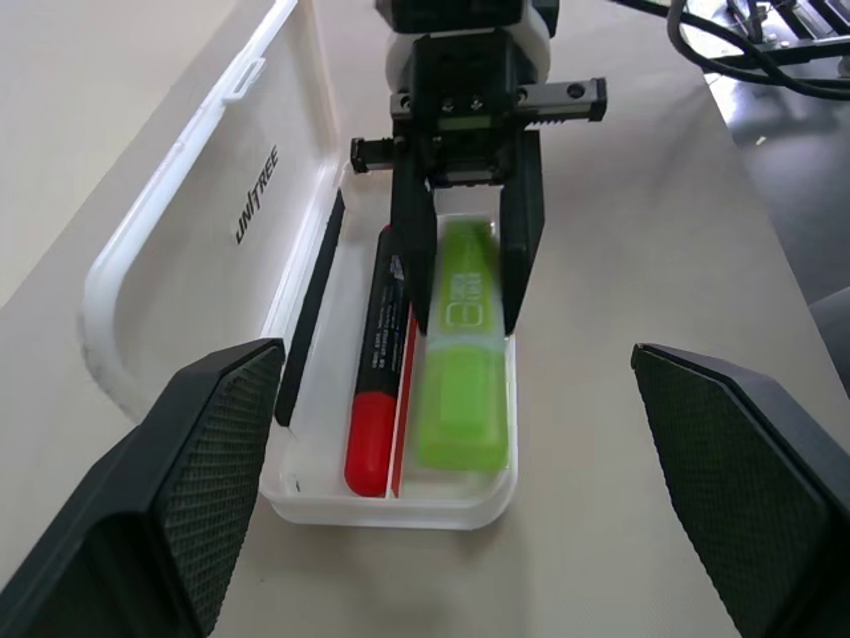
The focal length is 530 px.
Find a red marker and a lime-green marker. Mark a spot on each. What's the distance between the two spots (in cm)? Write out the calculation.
Red marker: pixel (379, 403), depth ≈ 18.3 cm
Lime-green marker: pixel (458, 348), depth ≈ 16.7 cm
Difference across the image ≈ 3.3 cm
Depth difference = 18.3 - 16.7 = 1.6 cm
Distance = √(difference across the image² + depth difference²) = √(3.3² + 1.6²) = 3.7 cm
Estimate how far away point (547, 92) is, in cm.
17.1
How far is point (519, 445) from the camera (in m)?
0.179
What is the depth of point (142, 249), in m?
0.117
